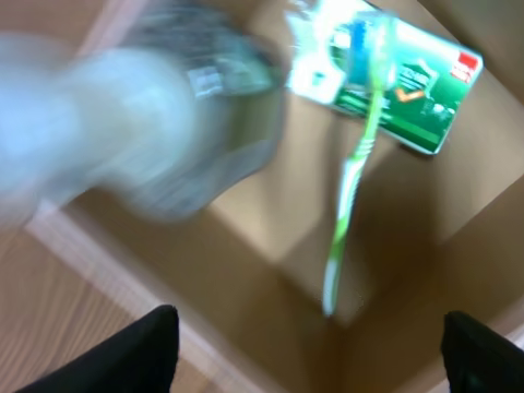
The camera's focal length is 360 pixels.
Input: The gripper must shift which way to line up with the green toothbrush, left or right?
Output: Right!
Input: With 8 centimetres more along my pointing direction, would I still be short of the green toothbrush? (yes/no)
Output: Yes
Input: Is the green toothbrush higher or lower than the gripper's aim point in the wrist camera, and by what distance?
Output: Estimate: 7.1 centimetres up.
